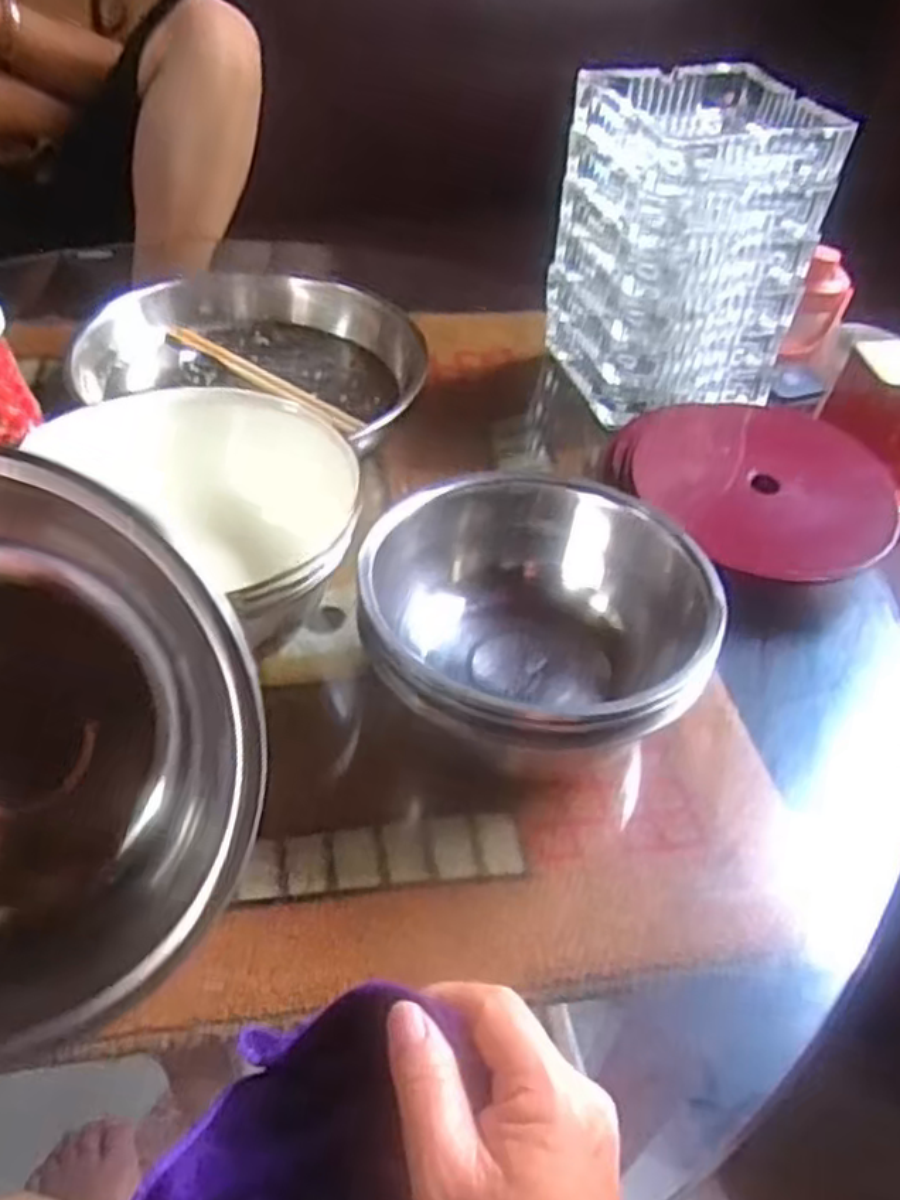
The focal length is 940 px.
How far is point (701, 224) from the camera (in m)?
0.677
